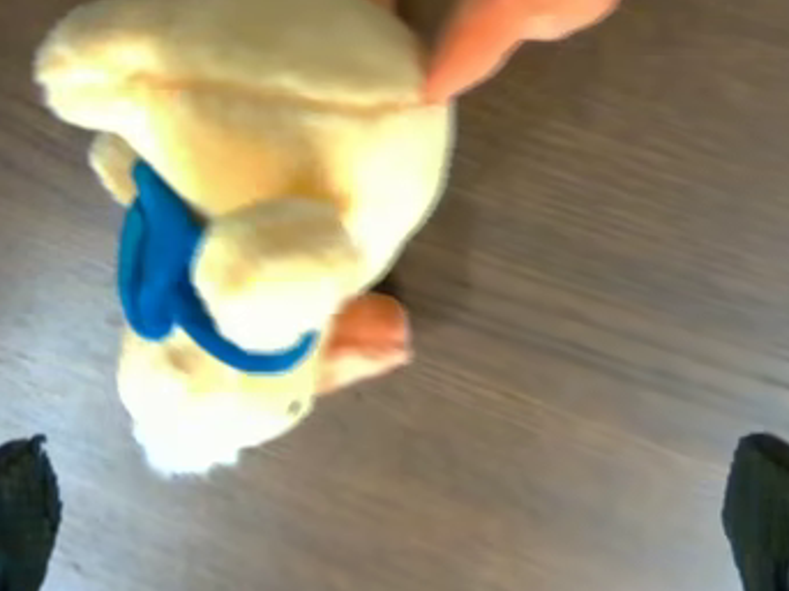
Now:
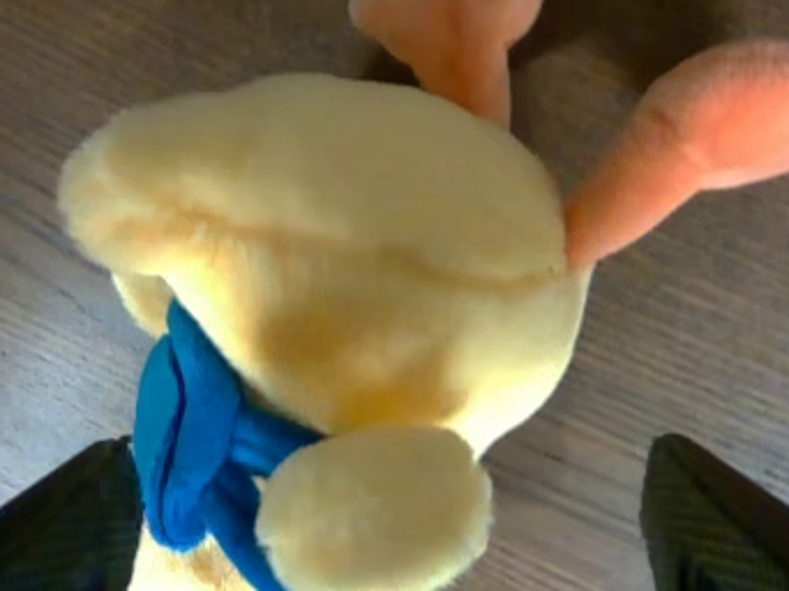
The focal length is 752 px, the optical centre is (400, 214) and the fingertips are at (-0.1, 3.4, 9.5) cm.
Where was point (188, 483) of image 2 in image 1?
[153, 283]
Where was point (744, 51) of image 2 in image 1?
out of view
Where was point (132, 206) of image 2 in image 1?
[89, 73]
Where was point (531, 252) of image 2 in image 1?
[389, 87]
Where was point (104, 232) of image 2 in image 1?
[70, 94]
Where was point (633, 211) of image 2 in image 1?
[470, 53]
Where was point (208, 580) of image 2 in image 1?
[182, 370]
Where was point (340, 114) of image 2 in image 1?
out of view
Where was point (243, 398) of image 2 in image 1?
[188, 215]
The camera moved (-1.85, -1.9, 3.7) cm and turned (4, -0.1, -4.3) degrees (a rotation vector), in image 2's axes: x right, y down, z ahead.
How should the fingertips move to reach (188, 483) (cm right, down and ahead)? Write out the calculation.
Same point in image 1: (153, 283)
Lens distortion: small
With the camera's turn undone = (153, 283) rotated by (-4, 0.1, 4.3) degrees = (146, 317)
Disparity in y = 317 − 483 = -166 px
Pixels from centre = 317 − 214 = 103 px
Depth = (focal length × move down − pixels from centre × move ahead) ÷ disparity = (752 × (-1.9) − 103 × 3.7) ÷ (-166) = (-1428.8 − 381.1) ÷ (-166) = -1809.9 ÷ (-166) = 10.9 cm
Right of the camera = (x − centre x) × depth ÷ focal length = (188 − 400) × 10.9 ÷ 752 = -3.1 cm
Down from the camera = (y − centre y) × depth ÷ focal length = (483 − 214) × 10.9 ÷ 752 = 3.9 cm
Offset = (right, down, depth) − fingertips = (-3.1, 3.9, 10.9) − (-0.1, 3.4, 9.5) = (-3.0, 0.5, 1.4) cm
Would the fingertips close on that exact spot? maybe
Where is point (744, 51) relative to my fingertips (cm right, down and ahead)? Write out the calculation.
Same point in image 1: out of view, so can't triangulate
Depth by eye ≈ 10.5 cm
Right of the camera = (x − centre x) × depth ÷ focal length = (744 − 400) × 10.5 ÷ 752 = 4.8 cm
Down from the camera = (y − centre y) × depth ÷ focal length = (51 − 214) × 10.5 ÷ 752 = -2.3 cm
Offset = (right, down, depth) − fingertips = (4.8, -2.3, 10.5) − (-0.1, 3.4, 9.5) = (4.9, -5.7, 1.0) cm
Would the fingertips close on that exact spot? no
